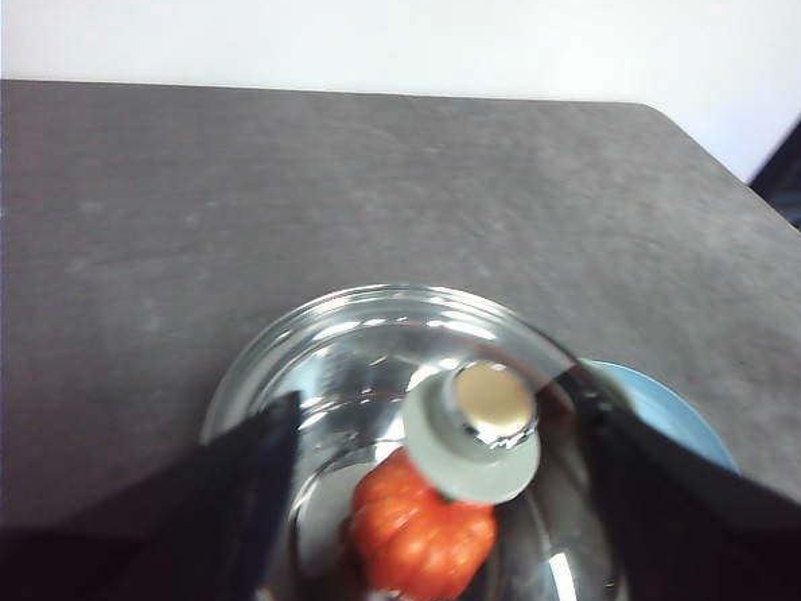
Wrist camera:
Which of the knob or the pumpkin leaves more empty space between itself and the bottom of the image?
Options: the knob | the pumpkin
the knob

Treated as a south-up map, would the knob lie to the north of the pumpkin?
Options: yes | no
no

